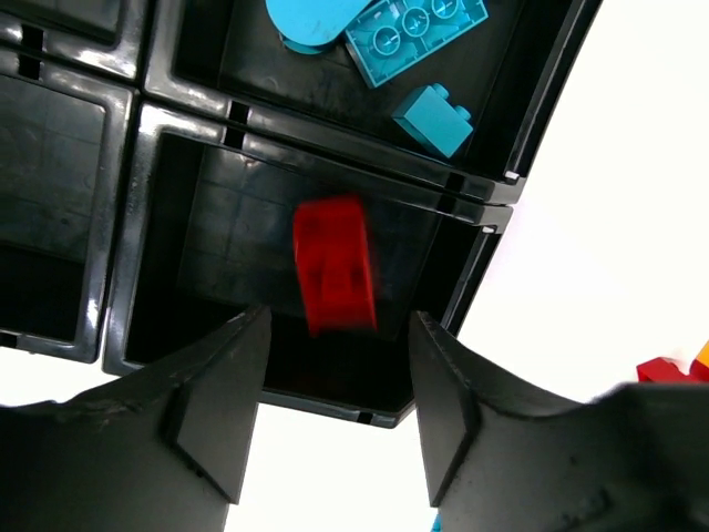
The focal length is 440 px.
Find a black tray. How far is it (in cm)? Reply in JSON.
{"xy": [215, 188], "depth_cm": 24.5}
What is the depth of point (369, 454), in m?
0.33
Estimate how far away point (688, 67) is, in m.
0.25
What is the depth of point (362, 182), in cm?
17.5
